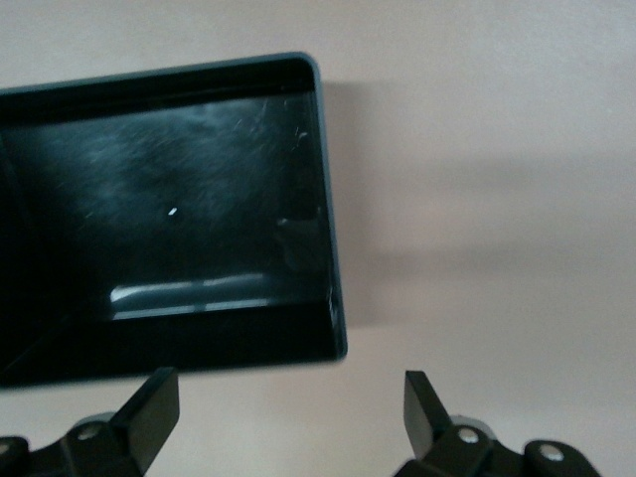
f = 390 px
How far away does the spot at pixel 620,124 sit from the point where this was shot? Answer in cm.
35.6 centimetres or so.

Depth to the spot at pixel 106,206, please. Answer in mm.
Close to 385 millimetres.

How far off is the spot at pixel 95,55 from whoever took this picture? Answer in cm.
The depth is 34.1 centimetres.

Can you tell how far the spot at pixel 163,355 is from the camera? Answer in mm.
Approximately 346 millimetres.

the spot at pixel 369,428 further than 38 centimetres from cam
yes

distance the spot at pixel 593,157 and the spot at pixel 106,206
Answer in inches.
The distance is about 18.9 inches.

